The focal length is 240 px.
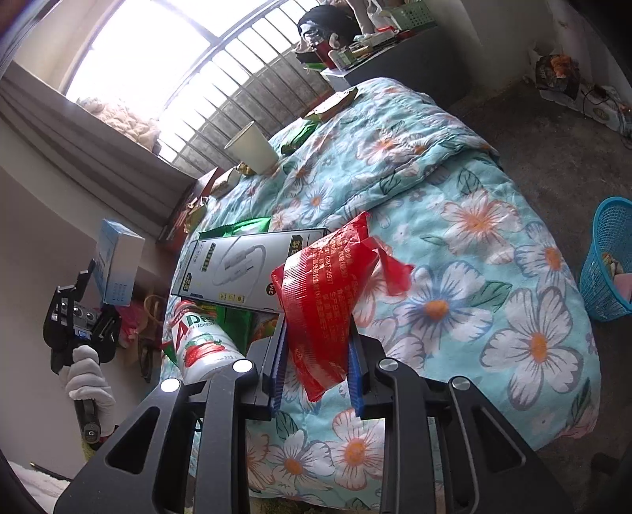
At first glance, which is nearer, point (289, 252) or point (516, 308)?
point (516, 308)

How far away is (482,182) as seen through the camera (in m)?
0.163

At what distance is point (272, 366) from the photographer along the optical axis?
0.082m

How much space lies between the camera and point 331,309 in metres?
0.104

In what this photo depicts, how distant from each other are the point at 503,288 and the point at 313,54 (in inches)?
67.67

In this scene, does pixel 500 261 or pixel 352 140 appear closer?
pixel 500 261

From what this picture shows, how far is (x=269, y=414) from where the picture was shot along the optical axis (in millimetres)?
67

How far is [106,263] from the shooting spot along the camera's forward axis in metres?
0.163

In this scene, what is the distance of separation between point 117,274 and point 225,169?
8.101 feet

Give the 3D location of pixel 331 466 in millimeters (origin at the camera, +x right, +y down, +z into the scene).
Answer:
(13, 150, 131)

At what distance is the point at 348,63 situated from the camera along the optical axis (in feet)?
2.514

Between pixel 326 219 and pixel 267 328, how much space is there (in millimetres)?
125

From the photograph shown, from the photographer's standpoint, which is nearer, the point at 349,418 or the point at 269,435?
the point at 349,418

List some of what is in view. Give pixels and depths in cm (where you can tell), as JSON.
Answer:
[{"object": "paper cup", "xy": [253, 148], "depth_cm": 38.1}, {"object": "grey cable box", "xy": [245, 269]}, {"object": "blue mesh basket", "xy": [608, 257]}, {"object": "red cap", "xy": [183, 306], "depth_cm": 27.0}, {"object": "red plastic wrapper", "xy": [324, 293], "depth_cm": 10.5}, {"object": "floral quilt", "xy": [474, 245], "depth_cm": 14.8}]

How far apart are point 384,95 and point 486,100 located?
0.982m

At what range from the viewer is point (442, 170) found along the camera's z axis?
193mm

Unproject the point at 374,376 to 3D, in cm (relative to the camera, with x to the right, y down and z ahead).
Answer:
(2.2, 4.0, 7.7)

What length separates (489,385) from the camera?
0.325ft
